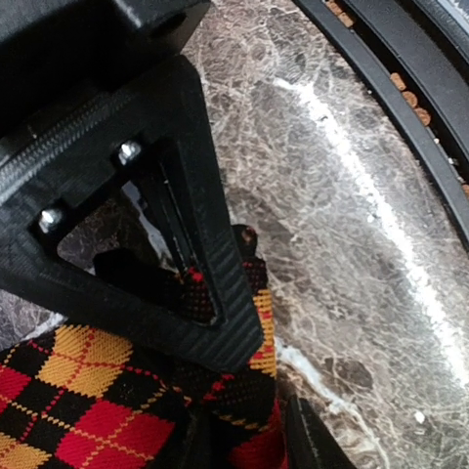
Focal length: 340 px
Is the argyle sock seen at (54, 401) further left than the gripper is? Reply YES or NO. YES
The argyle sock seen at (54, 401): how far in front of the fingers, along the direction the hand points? about 11 millimeters
